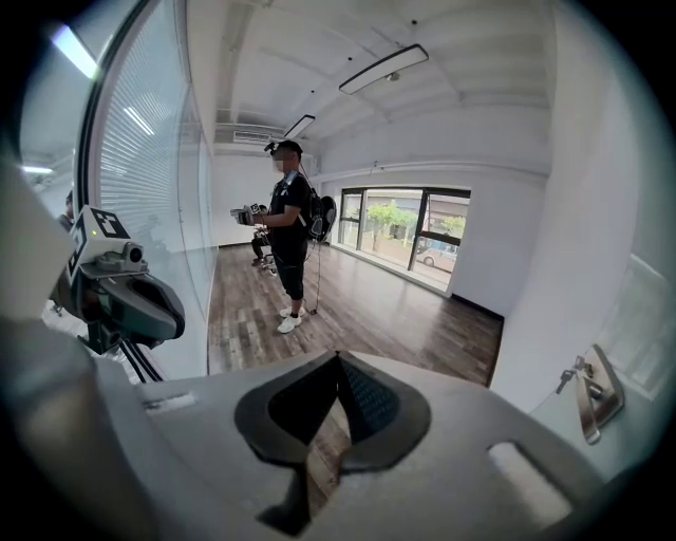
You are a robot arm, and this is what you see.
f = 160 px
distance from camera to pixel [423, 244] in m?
2.94 meters
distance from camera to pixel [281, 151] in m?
1.02 meters
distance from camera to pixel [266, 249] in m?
3.43 meters
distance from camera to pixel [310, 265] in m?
3.25 meters
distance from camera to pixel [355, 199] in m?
4.20 meters
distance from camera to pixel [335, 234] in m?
4.89 meters
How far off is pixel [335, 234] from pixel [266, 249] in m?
2.20 meters
